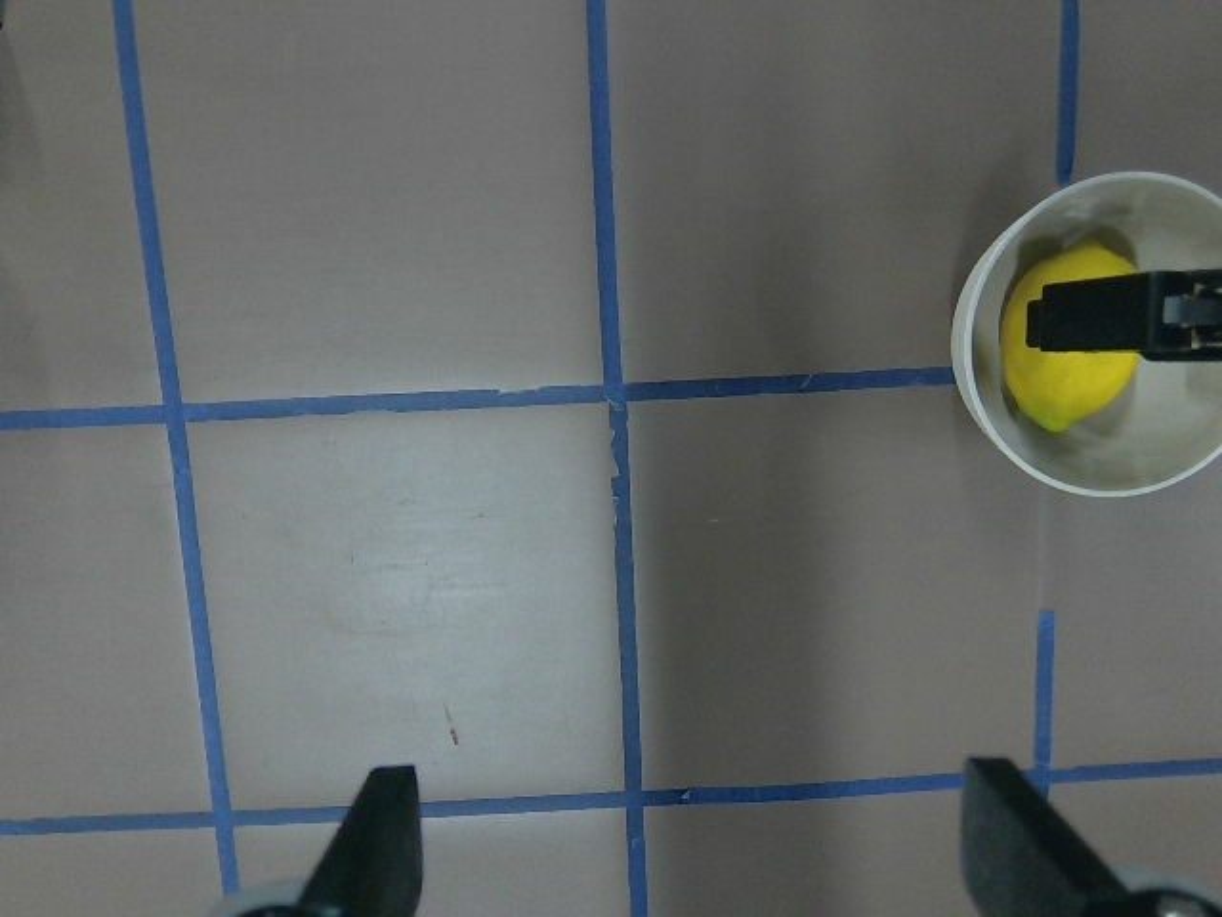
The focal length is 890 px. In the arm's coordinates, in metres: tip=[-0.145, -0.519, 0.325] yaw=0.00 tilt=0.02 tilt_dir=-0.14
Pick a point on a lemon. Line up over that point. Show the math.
Lemon: at (1058, 390)
Spot straight below the gripper: (629, 497)
Offset right in the image ≈ 0.207 m
Offset up in the image ≈ 0.056 m
Image right, in the arm's axes = (cos(yaw), sin(yaw)) = (cos(0.00), sin(0.00)) = (1.000, 0.000)
Image up, in the arm's axes = (-sin(yaw), cos(yaw)) = (0.000, 1.000)
Move = offset right * image right + offset up * image up = 0.207 * (1.000, 0.000) + 0.056 * (0.000, 1.000) = (0.207, 0.056) m
Target = tip + move = (-0.145, -0.519) + (0.207, 0.056) = (0.062, -0.463) m
Distance to move = sqrt(0.207^2 + 0.056^2) = 0.214 m
Lined up already (within 0.02 m)? 0.214 >= 0.02, so no
